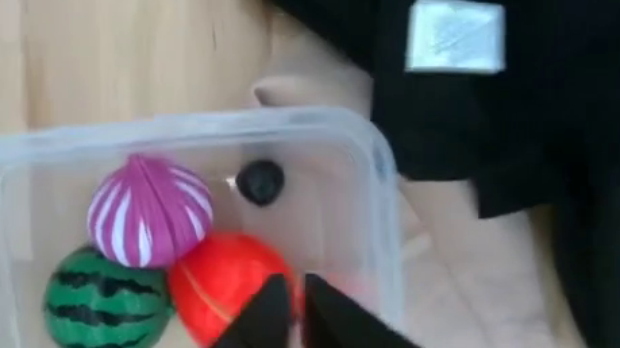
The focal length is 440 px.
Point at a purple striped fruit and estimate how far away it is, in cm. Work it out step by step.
Pixel: (150, 211)
Opposite edges: (106, 255), (191, 172)
Size in the image = √((191 − 106)² + (255 − 172)²) = 119 px
True size ≈ 4.8 cm
Distance from the camera = focal length × true size / size in the image = 440 × 4.8 / 119 = 17.7 cm
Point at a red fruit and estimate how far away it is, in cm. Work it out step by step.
Pixel: (222, 283)
Opposite edges: (175, 304), (284, 260)
Size in the image = √((284 − 175)² + (304 − 260)²) = 118 px
True size ≈ 5.2 cm
Distance from the camera = focal length × true size / size in the image = 440 × 5.2 / 118 = 19.4 cm
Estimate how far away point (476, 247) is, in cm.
23.1
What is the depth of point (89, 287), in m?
0.19
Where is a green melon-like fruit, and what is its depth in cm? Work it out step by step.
Pixel: (104, 304)
Opposite edges: (44, 290), (163, 330)
Size in the image = √((163 − 44)² + (330 − 290)²) = 126 px
True size ≈ 5.6 cm
Distance from the camera = focal length × true size / size in the image = 440 × 5.6 / 126 = 19.6 cm
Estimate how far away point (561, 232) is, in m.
0.22
